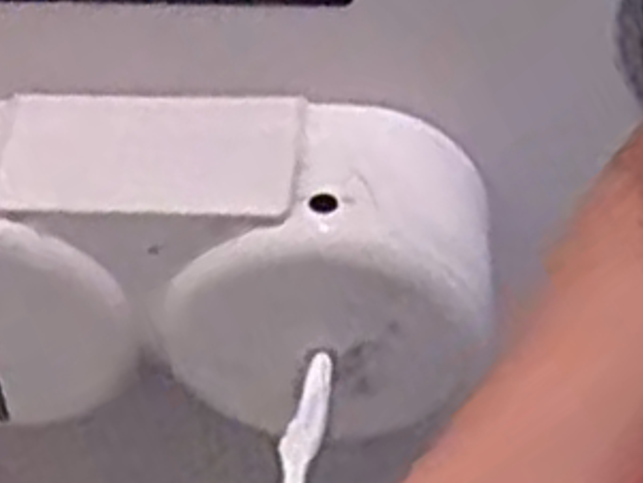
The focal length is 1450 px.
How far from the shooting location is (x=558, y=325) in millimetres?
453

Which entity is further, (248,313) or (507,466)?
(248,313)

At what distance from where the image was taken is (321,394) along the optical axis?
2.537 ft

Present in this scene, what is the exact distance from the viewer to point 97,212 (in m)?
0.73

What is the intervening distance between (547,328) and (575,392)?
2.2 cm

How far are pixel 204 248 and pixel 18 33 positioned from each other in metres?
0.16

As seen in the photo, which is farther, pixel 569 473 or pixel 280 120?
pixel 280 120

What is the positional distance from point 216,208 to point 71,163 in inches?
3.30

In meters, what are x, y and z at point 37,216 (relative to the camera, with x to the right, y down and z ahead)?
(-0.146, -0.013, 0.738)

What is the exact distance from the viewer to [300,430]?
76.1 centimetres

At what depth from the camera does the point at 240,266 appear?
29.66 inches

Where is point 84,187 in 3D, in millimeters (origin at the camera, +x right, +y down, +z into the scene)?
(-120, -28, 729)

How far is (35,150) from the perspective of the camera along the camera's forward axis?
0.76m

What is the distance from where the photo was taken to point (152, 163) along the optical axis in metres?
0.75

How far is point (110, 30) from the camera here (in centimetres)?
75.1

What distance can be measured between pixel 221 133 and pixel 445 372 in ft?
0.64

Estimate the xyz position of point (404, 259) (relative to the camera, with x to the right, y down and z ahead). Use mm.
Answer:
(43, 10, 769)

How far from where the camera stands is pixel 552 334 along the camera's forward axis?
0.46 m

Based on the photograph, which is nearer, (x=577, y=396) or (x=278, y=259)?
(x=577, y=396)

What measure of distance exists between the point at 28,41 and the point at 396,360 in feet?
0.86

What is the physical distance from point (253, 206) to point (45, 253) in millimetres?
113
